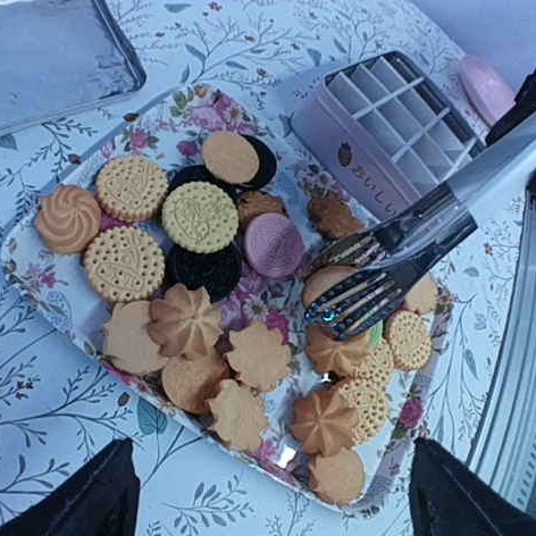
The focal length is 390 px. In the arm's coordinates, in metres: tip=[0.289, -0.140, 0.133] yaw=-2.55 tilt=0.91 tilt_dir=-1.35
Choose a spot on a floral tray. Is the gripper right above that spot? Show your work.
Floral tray: pixel (27, 256)
Spot straight below the gripper: (177, 434)
Error right in the picture: about -0.100 m
Error up in the picture: about 0.093 m
Picture right, in the arm's axes = (cos(yaw), sin(yaw)) = (cos(-2.55), sin(-2.55)) = (-0.830, -0.558)
Picture up, in the arm's axes = (-sin(yaw), cos(yaw)) = (0.558, -0.830)
Move = error right * picture right + error up * picture up = -0.100 * (-0.830, -0.558) + 0.093 * (0.558, -0.830) = (0.135, -0.021) m
New position = tip + move = (0.289, -0.140) + (0.135, -0.021) = (0.424, -0.161) m
Length of the move = sqrt(0.135^2 + (-0.021)^2) = 0.137 m
Lined up (within 0.02 m)? 0.137 >= 0.02, so no
